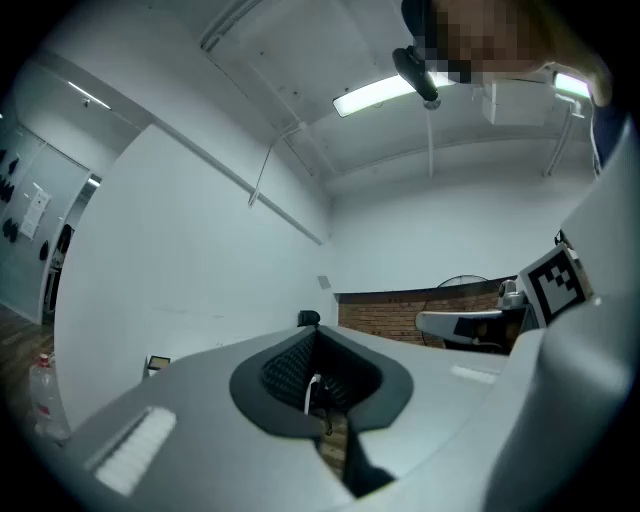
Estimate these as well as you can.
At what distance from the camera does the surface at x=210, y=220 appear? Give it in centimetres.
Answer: 93.7 centimetres
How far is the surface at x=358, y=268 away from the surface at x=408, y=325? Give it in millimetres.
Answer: 981 millimetres
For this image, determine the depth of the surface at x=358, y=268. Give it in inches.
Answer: 80.4 inches
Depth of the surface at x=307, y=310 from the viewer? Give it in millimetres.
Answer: 1706 millimetres
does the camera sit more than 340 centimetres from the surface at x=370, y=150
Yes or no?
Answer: No
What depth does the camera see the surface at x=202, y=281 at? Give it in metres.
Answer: 0.843 metres
